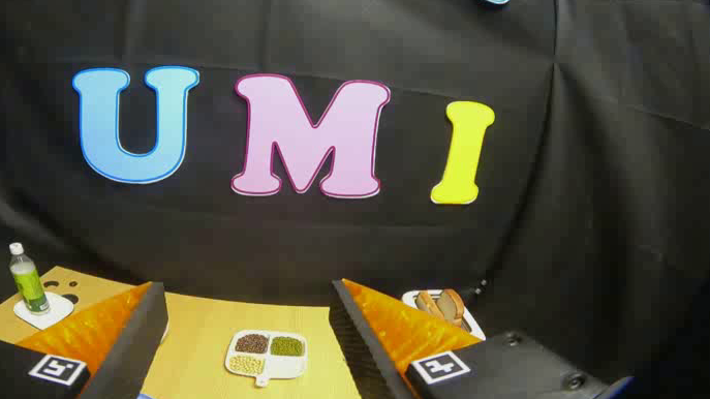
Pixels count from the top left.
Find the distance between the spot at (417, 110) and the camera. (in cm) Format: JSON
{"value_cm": 79.4}
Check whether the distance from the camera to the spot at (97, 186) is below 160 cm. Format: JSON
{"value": true}
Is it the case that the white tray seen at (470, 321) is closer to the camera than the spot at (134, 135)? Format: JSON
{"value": true}
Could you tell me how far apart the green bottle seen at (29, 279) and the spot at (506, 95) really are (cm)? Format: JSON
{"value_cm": 129.3}
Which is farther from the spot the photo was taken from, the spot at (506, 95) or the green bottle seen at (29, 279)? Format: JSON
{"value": "spot at (506, 95)"}
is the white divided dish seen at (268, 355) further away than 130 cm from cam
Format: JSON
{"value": false}
